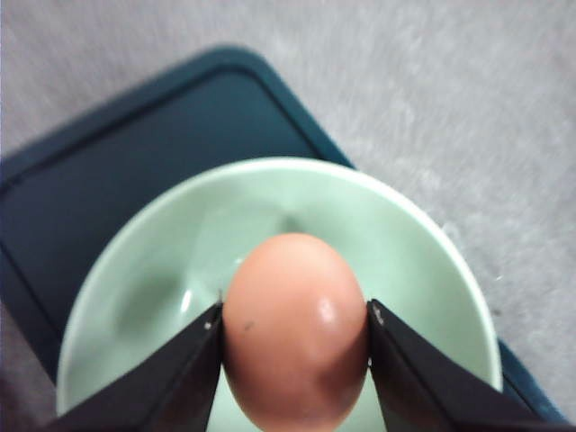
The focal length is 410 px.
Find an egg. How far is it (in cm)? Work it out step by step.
Location: (294, 315)
Opposite edges: (224, 334), (366, 330)
Span in the image = √((366 − 224)² + (334 − 330)²) = 142 px
Actual span ≈ 3.8 cm
Distance from the camera = focal length × actual span / span in the image = 410 × 3.8 / 142 = 11.0 cm
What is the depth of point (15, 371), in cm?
17.2
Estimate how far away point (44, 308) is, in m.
0.178
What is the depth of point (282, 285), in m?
0.105
